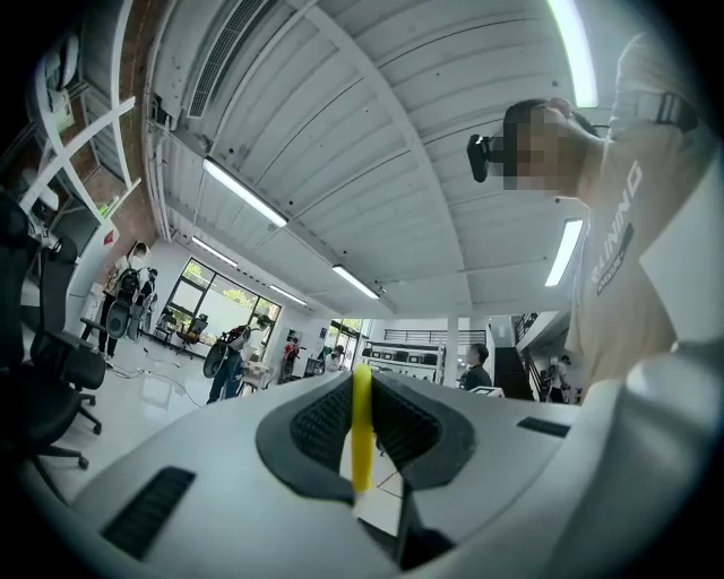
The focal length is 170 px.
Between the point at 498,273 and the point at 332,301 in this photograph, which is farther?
the point at 332,301

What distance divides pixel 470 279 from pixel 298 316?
5.361 metres

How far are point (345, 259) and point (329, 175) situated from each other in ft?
5.145

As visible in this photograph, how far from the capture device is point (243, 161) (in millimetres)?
1548

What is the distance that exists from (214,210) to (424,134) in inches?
135.49

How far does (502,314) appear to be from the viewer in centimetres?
304.3

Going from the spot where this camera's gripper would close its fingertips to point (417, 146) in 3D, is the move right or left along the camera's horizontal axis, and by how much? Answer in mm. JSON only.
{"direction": "right", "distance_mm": 435}

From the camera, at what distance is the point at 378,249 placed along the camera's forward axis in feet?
8.618

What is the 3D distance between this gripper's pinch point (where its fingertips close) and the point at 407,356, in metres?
3.754

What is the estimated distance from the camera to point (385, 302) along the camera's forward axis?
4.111 metres

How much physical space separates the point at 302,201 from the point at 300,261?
1.551 meters

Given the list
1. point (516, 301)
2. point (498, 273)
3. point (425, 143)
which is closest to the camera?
point (425, 143)

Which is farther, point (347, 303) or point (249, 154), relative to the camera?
point (347, 303)

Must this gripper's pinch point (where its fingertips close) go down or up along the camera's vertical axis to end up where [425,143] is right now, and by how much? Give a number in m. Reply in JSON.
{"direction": "up", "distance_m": 1.311}

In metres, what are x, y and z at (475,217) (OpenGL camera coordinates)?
(1.346, 0.816, -1.688)

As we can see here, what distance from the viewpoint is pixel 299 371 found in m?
5.513

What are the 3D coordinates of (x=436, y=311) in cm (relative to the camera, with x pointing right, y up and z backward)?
(184.3, -58.5, -392.1)

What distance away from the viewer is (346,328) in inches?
233.72

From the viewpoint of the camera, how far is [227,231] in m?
2.888

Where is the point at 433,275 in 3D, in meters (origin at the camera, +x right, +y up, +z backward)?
(1.293, 0.214, -2.854)

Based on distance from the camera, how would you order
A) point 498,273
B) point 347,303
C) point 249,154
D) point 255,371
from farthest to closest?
point 347,303
point 498,273
point 255,371
point 249,154

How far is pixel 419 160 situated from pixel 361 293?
3.230m

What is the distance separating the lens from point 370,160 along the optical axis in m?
1.431

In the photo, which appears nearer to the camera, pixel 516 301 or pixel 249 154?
pixel 249 154

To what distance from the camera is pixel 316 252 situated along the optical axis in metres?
2.671

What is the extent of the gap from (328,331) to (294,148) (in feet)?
17.742

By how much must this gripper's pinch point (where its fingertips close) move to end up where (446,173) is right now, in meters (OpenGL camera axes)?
(0.822, 1.155, -1.254)
